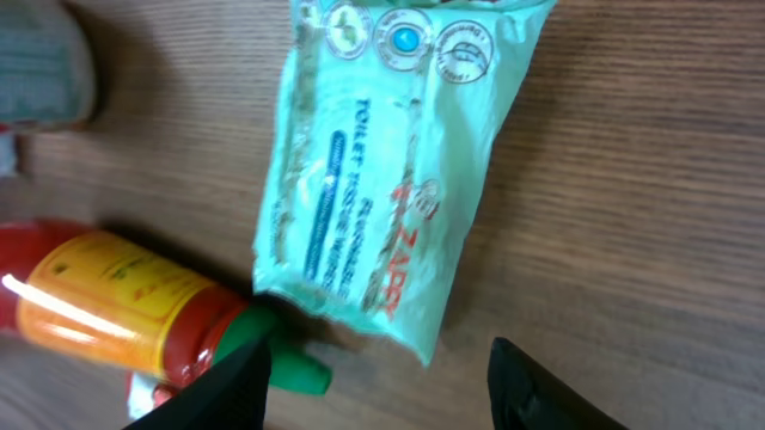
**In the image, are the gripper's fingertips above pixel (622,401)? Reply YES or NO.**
YES

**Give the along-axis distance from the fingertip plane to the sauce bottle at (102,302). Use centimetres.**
about 6 centimetres

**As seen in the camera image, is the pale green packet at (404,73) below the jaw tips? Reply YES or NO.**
NO

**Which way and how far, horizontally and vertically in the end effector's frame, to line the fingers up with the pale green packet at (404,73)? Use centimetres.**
right by 1 centimetre, up by 6 centimetres

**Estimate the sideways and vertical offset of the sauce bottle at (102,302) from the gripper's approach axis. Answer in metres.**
left by 0.11 metres, down by 0.03 metres

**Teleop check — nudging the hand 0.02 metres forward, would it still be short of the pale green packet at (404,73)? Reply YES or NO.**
YES

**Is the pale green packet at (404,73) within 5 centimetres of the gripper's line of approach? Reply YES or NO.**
NO

